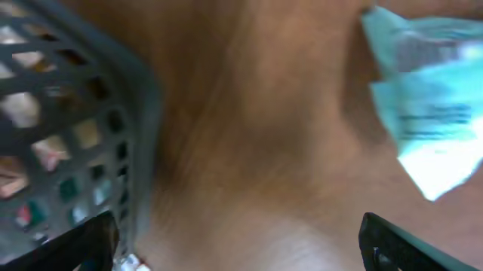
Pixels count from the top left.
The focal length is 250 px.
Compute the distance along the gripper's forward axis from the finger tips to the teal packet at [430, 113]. approx. 1.0 centimeters
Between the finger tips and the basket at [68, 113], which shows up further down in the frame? the finger tips
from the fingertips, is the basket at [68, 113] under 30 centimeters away yes
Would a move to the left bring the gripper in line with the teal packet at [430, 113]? no
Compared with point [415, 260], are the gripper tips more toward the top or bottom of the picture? top
